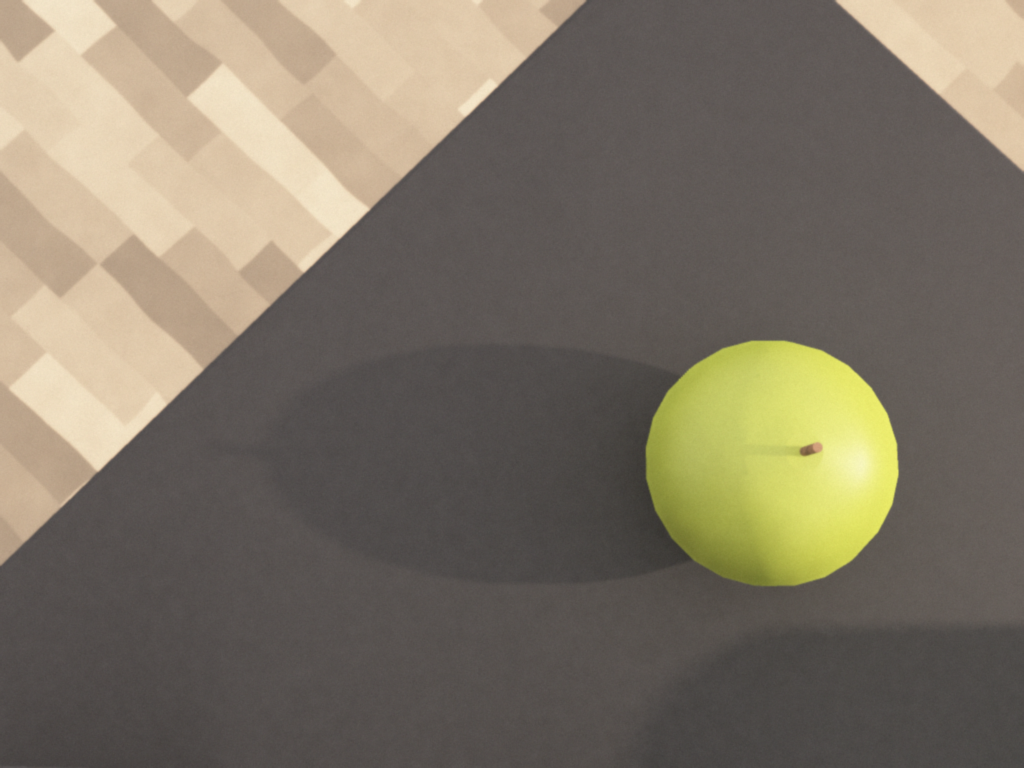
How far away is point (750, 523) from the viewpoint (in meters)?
0.289

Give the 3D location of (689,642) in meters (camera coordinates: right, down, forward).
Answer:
(0.051, 0.075, 0.338)

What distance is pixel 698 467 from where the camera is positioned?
0.963 ft

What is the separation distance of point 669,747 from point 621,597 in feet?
0.144

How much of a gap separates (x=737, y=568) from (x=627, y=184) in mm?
125

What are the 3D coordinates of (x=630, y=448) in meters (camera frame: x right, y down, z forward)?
(0.035, 0.019, 0.346)

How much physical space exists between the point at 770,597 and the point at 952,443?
73mm

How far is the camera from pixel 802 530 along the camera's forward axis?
0.947 ft

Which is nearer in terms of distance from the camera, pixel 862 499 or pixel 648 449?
pixel 862 499

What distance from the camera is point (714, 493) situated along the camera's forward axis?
0.956 ft

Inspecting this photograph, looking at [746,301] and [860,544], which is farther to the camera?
[746,301]

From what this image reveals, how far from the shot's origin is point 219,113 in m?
1.169

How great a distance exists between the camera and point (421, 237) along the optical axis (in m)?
0.351

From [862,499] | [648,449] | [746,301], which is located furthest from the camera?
[746,301]

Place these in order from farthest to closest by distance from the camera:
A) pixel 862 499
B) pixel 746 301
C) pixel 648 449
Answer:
pixel 746 301 → pixel 648 449 → pixel 862 499

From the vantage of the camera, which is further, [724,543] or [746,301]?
[746,301]

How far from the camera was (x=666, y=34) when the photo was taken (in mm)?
367

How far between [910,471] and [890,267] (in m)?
0.063

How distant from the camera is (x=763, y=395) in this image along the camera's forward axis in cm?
29.2

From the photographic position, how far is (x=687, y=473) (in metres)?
0.296

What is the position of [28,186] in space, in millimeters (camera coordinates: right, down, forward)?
(-472, -193, 1144)

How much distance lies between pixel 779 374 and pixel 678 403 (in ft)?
0.089

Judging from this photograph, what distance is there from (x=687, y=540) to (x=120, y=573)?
15.9cm
